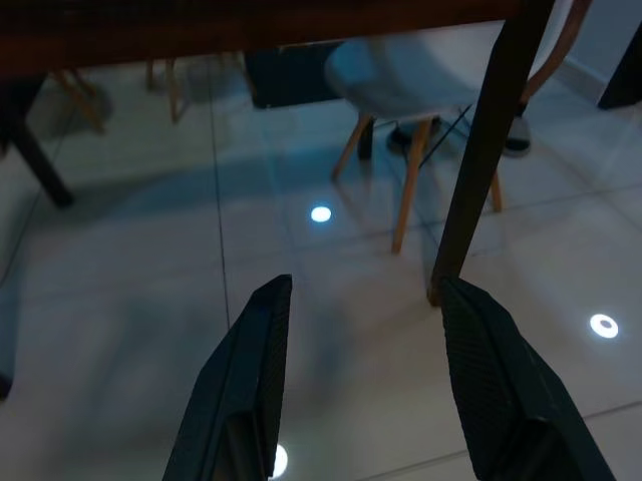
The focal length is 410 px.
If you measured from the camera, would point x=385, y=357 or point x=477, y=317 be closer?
Point x=477, y=317
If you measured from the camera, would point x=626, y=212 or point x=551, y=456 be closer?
Point x=551, y=456
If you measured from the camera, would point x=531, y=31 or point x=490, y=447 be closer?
Point x=490, y=447
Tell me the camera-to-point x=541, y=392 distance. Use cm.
About 7.0 cm
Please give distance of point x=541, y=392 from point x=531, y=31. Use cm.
About 58.9 cm
